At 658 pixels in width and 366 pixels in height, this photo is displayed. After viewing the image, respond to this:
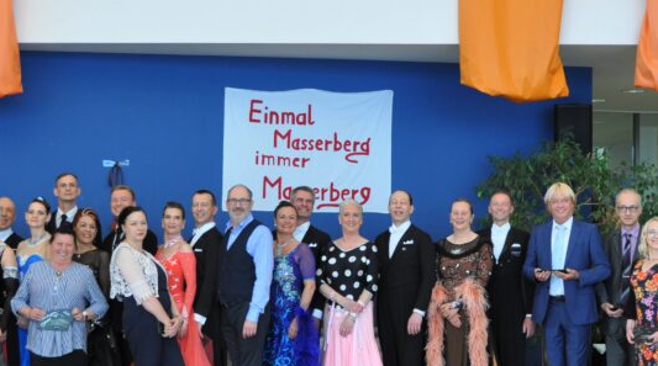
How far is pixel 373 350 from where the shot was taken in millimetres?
6535

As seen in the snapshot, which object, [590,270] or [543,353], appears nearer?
[590,270]

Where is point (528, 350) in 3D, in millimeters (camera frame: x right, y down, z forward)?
(1572, 1320, 8418)

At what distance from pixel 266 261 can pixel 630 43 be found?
3215 mm

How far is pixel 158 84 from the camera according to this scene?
8.08m

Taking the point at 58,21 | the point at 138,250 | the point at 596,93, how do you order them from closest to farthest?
1. the point at 138,250
2. the point at 58,21
3. the point at 596,93

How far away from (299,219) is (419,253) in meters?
0.79

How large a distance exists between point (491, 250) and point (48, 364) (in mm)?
2767

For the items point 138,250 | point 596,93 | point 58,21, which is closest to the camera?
point 138,250

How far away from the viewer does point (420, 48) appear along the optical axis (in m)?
7.83

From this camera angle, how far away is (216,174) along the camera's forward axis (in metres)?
8.09

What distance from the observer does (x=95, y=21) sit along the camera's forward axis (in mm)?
7544

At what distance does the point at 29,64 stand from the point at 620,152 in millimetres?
6665

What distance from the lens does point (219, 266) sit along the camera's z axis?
21.1 ft

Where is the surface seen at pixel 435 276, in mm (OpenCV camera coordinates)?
(656, 581, 6641)

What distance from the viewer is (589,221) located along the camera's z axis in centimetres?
789

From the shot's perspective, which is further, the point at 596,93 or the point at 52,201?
the point at 596,93

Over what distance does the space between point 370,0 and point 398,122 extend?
1.07m

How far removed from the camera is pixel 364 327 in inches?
256

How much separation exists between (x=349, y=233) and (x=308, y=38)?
68.6 inches

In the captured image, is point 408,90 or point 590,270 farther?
point 408,90

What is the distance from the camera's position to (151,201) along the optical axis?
7.98 m

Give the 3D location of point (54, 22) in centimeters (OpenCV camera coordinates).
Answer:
(-191, -111, 754)
